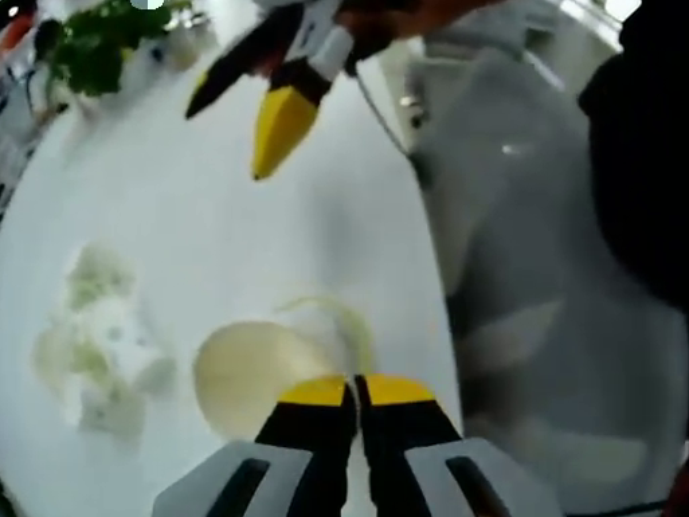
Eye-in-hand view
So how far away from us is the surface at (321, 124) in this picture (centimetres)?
34.9
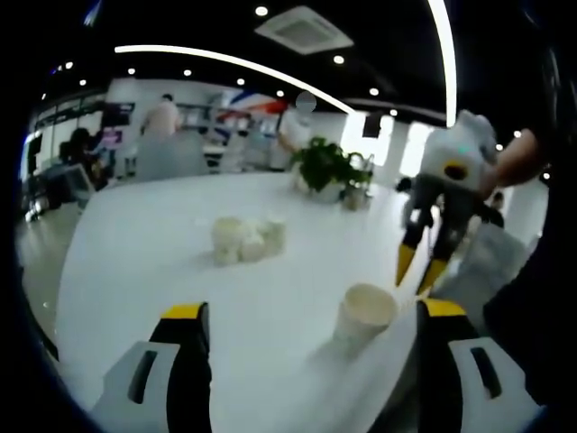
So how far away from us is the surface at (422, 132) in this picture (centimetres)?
422.6
